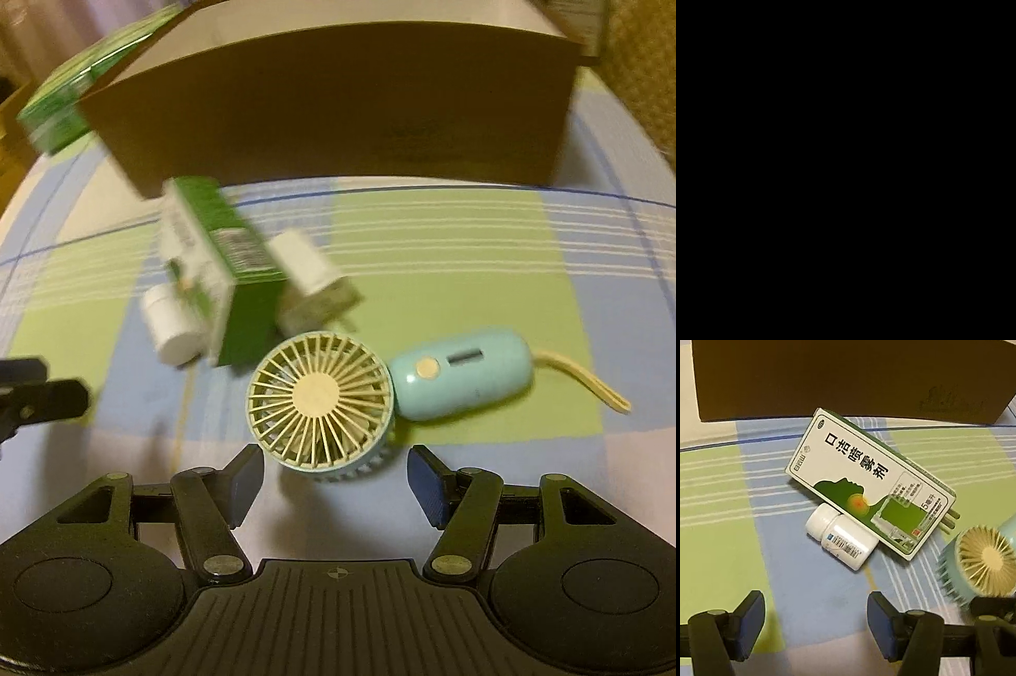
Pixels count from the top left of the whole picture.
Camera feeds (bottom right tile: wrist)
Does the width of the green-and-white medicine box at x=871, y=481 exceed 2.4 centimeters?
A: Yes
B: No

A

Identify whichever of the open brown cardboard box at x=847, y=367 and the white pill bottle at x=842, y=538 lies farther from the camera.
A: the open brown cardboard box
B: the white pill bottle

A

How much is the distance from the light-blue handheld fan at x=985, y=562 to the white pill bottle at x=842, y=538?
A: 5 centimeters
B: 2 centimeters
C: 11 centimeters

C

